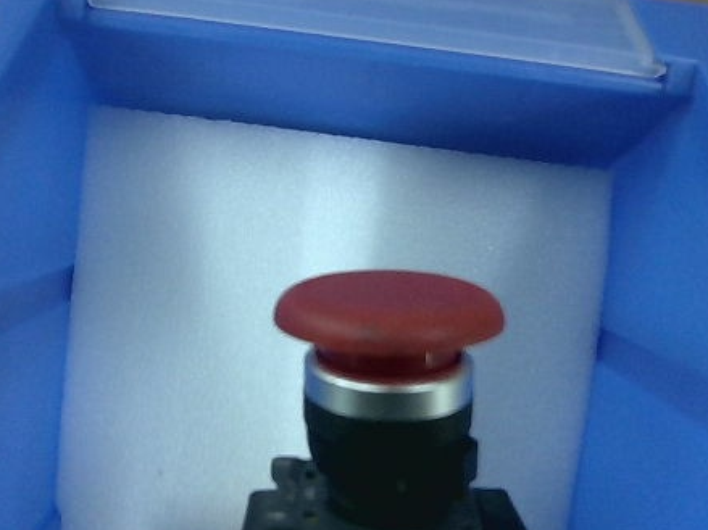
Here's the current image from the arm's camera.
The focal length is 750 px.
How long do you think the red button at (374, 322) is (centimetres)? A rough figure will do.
About 4 cm, I think.
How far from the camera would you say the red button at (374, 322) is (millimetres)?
Around 134 mm.
